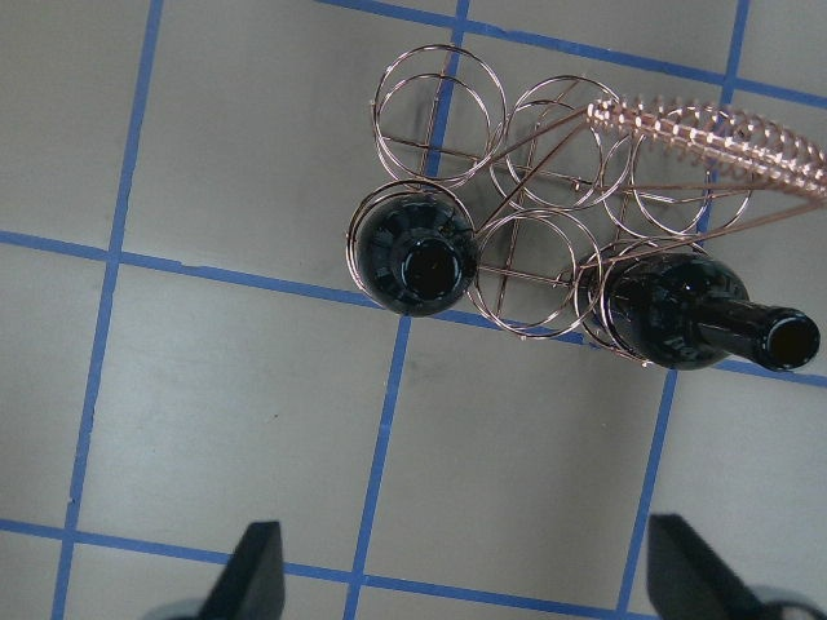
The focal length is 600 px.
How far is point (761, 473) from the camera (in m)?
0.53
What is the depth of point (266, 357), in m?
0.50
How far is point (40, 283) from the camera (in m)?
0.48
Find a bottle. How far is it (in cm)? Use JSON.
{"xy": [679, 309], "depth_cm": 33.4}
